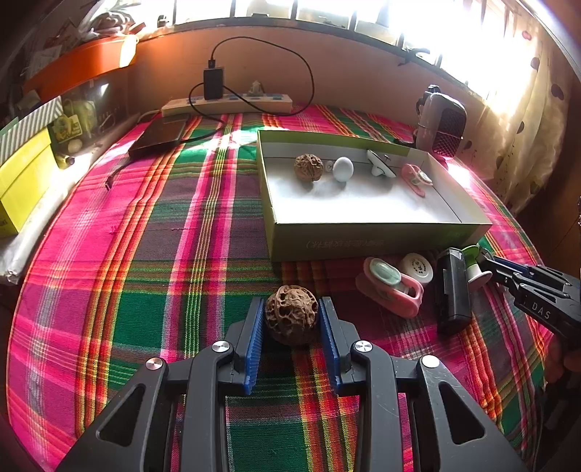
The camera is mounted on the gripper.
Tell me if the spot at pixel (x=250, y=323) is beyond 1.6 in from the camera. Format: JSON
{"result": true}
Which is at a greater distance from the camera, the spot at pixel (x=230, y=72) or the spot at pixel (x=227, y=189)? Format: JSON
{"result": "spot at pixel (x=230, y=72)"}
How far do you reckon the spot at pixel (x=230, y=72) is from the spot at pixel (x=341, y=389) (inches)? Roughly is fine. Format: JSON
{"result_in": 23}
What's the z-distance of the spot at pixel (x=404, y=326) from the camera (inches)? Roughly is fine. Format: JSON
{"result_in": 5}
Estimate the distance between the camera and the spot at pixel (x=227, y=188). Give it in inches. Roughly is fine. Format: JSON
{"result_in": 8}
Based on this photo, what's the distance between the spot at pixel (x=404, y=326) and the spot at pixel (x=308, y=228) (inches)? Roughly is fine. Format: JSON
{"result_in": 4}
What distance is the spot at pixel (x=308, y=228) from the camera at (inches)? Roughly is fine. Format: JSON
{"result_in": 5}
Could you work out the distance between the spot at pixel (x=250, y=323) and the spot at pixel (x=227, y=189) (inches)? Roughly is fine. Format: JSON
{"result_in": 6}
